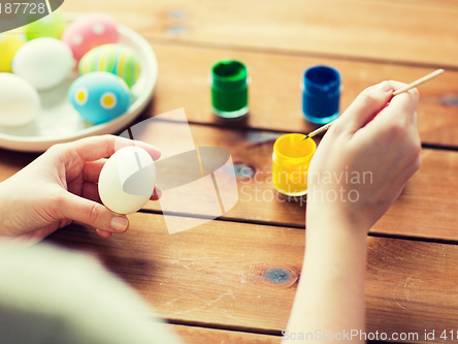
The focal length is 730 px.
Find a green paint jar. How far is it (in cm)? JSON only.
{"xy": [229, 90], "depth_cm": 66.0}
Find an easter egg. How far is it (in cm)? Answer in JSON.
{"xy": [124, 174], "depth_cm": 54.8}
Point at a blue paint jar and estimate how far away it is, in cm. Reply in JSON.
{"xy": [321, 94], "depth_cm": 65.0}
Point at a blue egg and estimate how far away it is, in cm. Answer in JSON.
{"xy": [99, 96], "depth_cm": 63.5}
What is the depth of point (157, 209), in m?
0.602
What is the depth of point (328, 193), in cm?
50.4
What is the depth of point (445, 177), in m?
0.624
